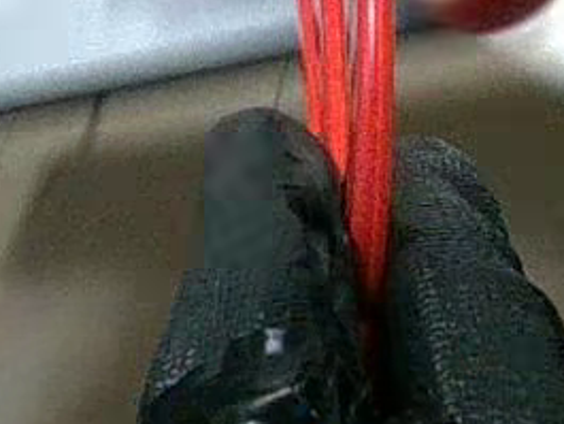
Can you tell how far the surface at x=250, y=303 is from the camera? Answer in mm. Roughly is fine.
62
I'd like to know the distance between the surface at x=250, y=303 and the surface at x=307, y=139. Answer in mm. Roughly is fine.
21
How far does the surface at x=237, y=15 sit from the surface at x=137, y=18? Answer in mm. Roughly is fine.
43
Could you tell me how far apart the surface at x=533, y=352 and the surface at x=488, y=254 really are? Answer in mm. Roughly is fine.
10
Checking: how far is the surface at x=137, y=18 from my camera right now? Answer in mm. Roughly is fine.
279
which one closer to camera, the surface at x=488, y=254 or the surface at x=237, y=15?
surface at x=488, y=254
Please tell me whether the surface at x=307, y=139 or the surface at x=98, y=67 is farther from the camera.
surface at x=98, y=67
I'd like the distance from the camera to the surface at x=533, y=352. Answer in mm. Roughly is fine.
63
